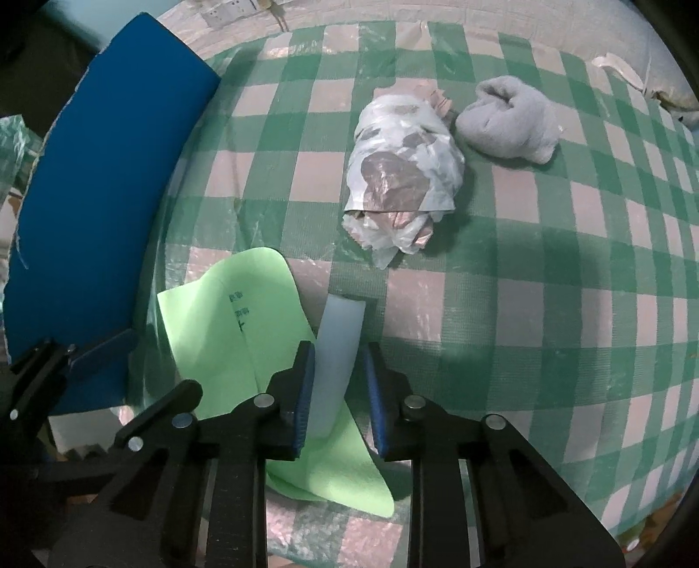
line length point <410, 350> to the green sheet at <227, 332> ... 9.9cm
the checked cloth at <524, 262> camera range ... 12.2cm
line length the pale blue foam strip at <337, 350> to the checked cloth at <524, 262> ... 11.3cm
